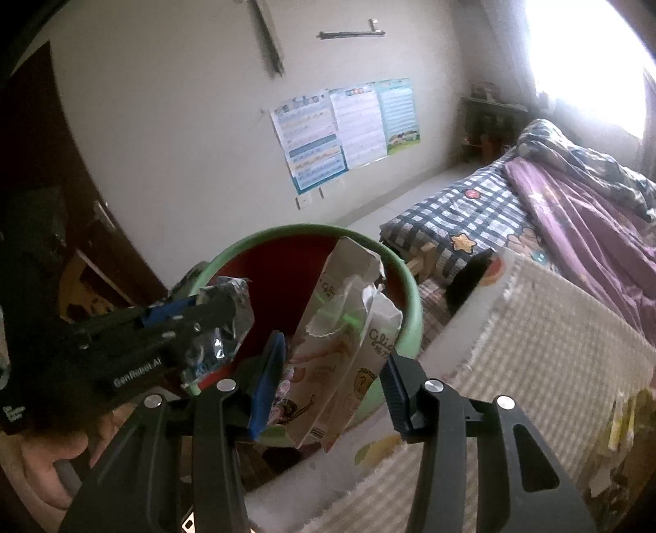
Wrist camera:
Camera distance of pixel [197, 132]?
97.7 centimeters
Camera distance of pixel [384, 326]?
8.4 centimeters
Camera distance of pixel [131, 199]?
93.0 centimeters
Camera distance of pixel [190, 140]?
97.8 centimeters
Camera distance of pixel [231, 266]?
29.7 centimeters
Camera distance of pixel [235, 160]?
117.6 centimeters
